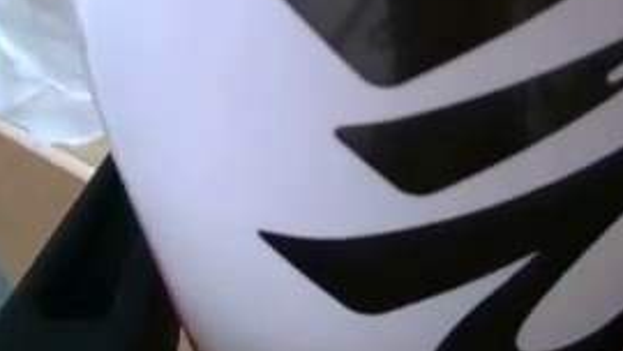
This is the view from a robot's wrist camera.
The point at 218,123 and the bottle located at 462,100 sit about twenty-one millimetres from each other.
The z-distance from the camera to the point at 291,107 is sixty millimetres.
In camera coordinates, the bottle located at 462,100 has a depth of fifty-seven millimetres.
In this image, the depth of the point at 264,301 is roughly seventy-three millimetres.
